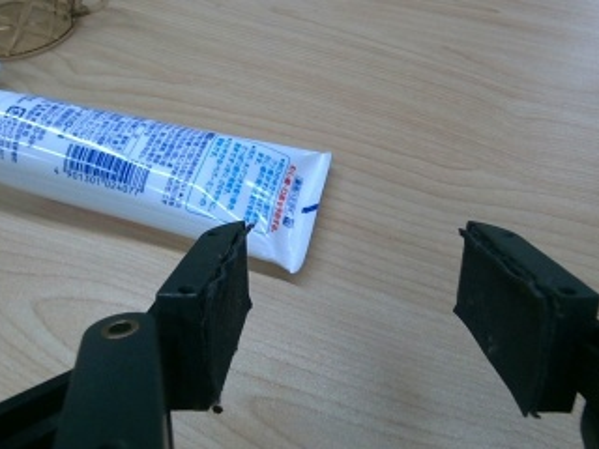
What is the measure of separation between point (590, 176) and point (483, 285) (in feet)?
0.460

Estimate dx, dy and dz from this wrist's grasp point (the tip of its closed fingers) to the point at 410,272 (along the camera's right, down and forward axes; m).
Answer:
(0.030, 0.012, 0.047)

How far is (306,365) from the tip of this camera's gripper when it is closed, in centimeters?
5.2

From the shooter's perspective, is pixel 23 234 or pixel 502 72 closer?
pixel 23 234

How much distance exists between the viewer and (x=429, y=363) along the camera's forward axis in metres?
0.138

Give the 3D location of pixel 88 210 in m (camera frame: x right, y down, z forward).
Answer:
(-0.091, -0.006, 0.179)

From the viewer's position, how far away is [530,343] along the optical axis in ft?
0.233

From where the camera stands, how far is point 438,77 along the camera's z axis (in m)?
0.227

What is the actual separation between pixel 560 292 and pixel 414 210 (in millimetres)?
110

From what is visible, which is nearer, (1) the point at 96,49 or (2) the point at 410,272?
(2) the point at 410,272

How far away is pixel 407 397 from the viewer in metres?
0.133

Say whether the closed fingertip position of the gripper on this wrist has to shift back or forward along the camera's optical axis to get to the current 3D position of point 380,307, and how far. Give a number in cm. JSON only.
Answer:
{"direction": "forward", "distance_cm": 3.9}

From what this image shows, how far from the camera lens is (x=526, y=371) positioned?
7.3 centimetres

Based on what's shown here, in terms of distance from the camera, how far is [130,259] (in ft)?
0.542

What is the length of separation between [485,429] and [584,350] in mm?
75

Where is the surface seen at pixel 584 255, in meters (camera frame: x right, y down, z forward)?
(0.117, 0.013, 0.160)

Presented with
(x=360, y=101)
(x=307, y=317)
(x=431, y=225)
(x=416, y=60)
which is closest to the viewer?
(x=307, y=317)

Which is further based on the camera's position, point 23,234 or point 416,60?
point 416,60

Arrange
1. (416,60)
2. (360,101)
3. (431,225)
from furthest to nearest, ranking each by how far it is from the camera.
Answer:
(416,60) > (360,101) > (431,225)

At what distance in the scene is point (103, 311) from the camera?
15.3 cm

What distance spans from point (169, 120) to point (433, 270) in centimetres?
14.8

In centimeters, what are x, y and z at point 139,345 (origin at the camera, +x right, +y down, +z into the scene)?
(-2.5, 1.9, 6.4)

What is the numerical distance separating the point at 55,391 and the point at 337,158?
5.97 inches

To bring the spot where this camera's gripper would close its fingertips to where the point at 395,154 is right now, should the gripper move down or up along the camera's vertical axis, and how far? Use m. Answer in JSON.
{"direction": "up", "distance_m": 0.040}

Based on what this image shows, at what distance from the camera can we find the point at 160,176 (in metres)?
0.154

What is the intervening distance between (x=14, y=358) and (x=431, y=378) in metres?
0.143

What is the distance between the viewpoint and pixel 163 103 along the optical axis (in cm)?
21.8
